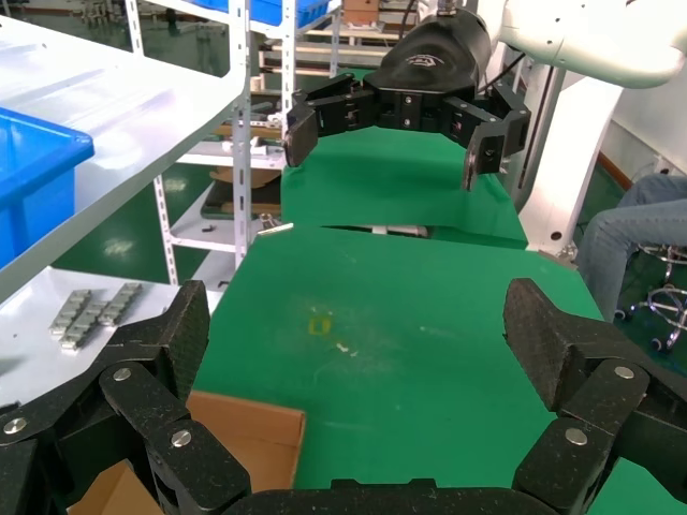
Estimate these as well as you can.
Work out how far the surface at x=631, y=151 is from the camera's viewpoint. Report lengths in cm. Maybe 341.6cm.
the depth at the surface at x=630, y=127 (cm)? It's about 345.0cm away.
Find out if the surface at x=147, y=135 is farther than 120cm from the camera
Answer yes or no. no
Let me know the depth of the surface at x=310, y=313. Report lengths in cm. Approximately 71.3cm.
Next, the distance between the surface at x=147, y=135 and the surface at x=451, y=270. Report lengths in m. ~0.546m
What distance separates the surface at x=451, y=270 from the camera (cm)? I'd say 83.8cm.
